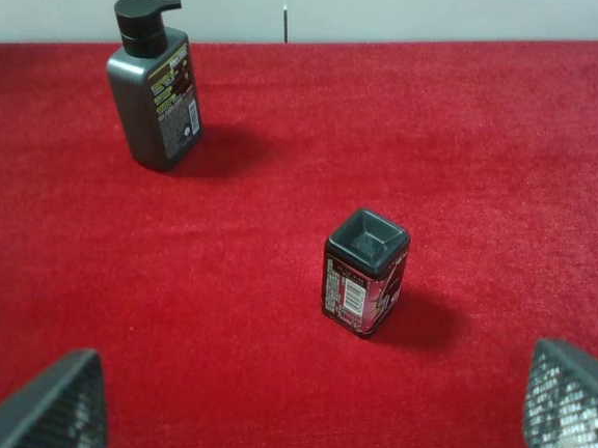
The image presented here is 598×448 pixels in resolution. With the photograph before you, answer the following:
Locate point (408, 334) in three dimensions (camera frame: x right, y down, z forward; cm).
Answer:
(7.5, 7.6, 43.5)

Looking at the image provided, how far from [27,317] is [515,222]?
37.0 centimetres

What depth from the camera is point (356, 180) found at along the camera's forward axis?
531 mm

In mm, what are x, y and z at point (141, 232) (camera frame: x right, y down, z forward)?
(-122, 7, 491)

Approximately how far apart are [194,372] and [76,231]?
0.518 ft

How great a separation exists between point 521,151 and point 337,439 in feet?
1.018

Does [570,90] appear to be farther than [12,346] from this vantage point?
Yes

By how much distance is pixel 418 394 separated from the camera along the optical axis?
0.407m

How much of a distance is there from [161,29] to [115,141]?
13.1cm

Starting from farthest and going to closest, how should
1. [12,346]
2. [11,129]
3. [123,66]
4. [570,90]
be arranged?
[570,90] > [11,129] > [123,66] > [12,346]

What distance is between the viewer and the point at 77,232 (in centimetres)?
49.0

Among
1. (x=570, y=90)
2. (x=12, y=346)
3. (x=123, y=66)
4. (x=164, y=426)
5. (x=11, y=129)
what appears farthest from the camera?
(x=570, y=90)

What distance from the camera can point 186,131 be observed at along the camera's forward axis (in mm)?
537

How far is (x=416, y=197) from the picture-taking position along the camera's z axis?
52.0 centimetres

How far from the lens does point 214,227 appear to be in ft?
1.627

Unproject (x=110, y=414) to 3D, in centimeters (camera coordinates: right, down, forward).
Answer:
(-11.7, 11.8, 39.5)

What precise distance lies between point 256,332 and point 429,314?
0.399 ft

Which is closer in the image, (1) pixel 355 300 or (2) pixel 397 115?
(1) pixel 355 300

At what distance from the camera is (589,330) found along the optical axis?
44.0 centimetres

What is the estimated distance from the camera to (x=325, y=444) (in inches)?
15.17

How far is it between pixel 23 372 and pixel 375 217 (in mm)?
248

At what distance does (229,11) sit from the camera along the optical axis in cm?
66.2

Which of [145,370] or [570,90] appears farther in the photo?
[570,90]
